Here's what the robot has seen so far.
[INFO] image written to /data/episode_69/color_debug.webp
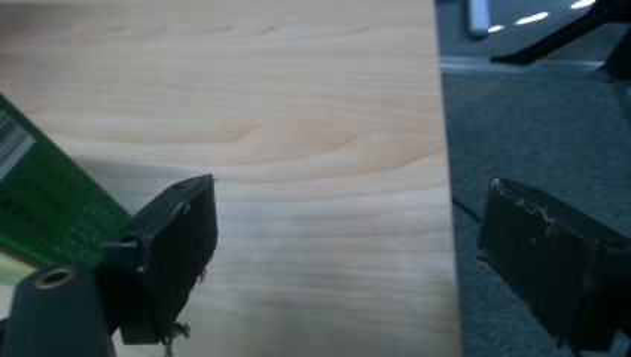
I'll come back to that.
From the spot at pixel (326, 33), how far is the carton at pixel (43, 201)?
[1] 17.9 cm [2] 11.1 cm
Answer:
[1]
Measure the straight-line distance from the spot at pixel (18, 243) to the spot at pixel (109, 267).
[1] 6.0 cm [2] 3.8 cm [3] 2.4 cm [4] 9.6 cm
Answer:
[2]
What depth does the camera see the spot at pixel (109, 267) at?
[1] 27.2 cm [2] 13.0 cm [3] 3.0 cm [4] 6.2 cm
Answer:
[4]
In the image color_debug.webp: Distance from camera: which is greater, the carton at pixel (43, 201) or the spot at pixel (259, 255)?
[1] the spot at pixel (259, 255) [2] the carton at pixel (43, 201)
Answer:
[1]
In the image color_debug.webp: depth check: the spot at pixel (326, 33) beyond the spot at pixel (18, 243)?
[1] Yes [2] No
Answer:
[1]
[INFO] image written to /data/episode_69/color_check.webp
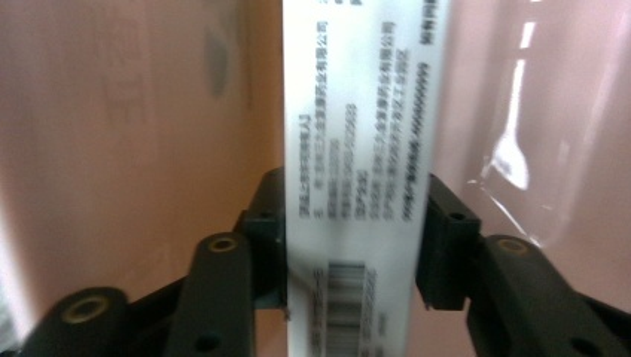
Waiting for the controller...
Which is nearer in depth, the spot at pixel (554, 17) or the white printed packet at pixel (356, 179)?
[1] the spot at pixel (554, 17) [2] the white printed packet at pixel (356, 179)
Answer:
[2]
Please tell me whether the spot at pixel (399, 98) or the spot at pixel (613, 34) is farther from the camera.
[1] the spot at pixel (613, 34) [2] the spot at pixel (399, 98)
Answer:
[1]
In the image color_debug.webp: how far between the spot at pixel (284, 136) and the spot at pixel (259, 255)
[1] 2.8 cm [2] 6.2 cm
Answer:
[2]
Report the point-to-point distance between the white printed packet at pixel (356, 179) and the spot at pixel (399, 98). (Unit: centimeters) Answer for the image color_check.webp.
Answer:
1.9 cm
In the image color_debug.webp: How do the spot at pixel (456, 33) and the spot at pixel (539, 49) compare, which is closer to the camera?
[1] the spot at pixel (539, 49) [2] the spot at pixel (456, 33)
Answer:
[1]
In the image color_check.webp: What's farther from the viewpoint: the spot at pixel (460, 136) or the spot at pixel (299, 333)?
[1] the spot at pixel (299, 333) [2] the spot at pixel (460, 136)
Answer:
[2]
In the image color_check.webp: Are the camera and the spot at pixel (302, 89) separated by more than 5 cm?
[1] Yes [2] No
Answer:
[1]
